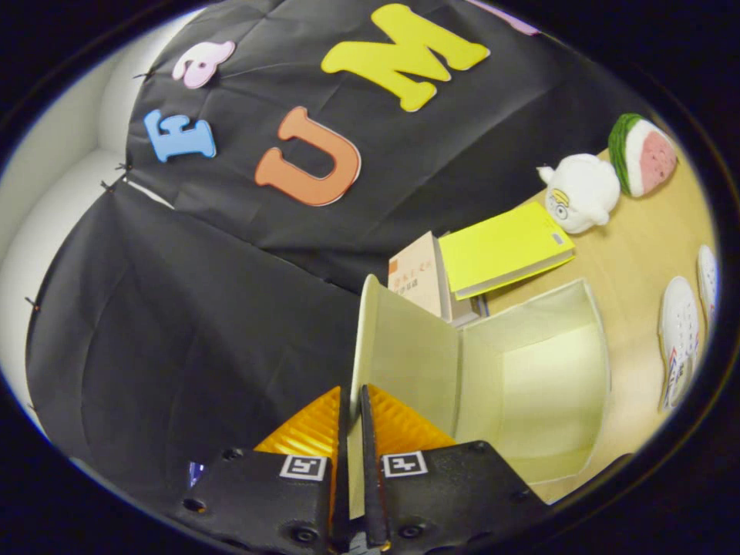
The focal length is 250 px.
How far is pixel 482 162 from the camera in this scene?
1.892ft

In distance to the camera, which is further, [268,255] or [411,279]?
[268,255]

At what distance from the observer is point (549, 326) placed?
30.2 cm

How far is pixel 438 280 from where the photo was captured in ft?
1.755

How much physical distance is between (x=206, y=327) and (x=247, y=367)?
0.740 ft

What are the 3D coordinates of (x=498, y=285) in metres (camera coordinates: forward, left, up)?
(0.438, -0.250, -0.016)

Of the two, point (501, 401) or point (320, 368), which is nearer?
point (501, 401)

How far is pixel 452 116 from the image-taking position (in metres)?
0.491

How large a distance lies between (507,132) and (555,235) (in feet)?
1.183

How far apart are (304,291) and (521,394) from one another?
847 mm

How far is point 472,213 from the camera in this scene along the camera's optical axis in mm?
714

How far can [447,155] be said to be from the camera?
589mm

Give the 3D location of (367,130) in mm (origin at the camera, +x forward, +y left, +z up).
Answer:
(573, -1, 466)

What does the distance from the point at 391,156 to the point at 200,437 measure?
1.260 metres

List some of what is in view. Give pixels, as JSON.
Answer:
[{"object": "table", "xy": [630, 254]}, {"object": "white shoes", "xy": [680, 339]}, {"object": "storage box lid", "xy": [402, 354]}]

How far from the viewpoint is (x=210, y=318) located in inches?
29.90

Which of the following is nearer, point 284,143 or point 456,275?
point 456,275

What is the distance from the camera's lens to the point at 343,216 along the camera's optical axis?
31.84 inches
